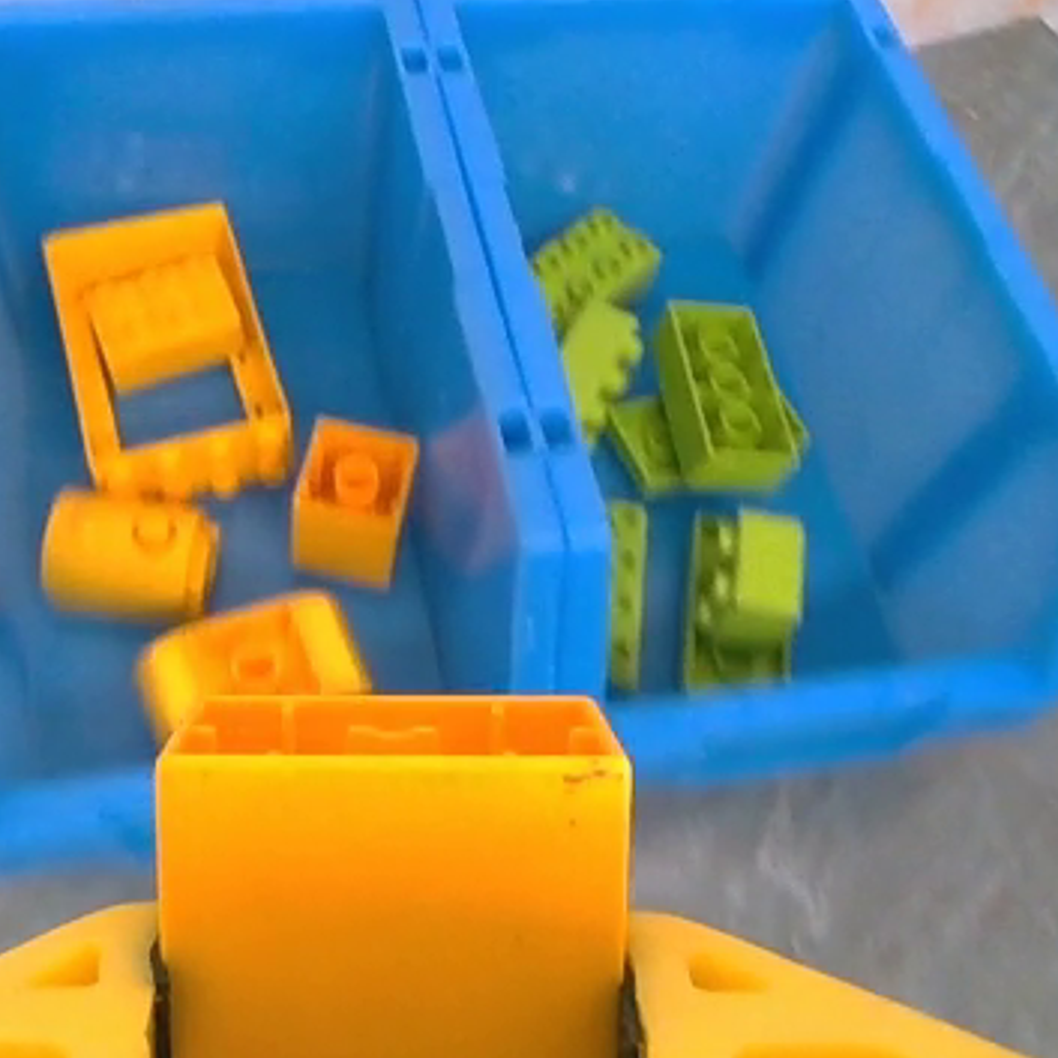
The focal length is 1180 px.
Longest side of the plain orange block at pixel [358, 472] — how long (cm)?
The physical length of the plain orange block at pixel [358, 472] comes to roughly 4.9 cm.
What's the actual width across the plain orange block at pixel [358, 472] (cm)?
The real-world width of the plain orange block at pixel [358, 472] is close to 3.2 cm.
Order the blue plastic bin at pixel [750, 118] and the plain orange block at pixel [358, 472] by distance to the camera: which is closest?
In the comparison between the blue plastic bin at pixel [750, 118] and the plain orange block at pixel [358, 472], the closer to the camera is the plain orange block.
